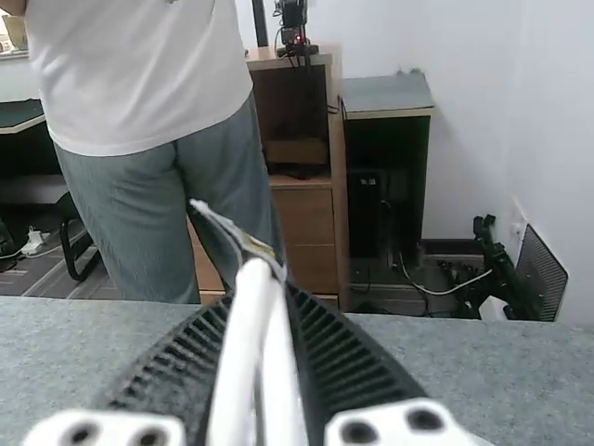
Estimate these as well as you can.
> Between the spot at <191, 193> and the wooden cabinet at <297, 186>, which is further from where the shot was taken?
The wooden cabinet at <297, 186> is further away.
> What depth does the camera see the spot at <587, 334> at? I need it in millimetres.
468 millimetres from the camera.
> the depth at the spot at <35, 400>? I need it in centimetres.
That's 45.0 centimetres.
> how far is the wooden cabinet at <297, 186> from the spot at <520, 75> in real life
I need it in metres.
0.711 metres or so.
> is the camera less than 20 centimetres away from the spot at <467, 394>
No.
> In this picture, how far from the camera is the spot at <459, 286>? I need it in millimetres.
Maybe 1322 millimetres.
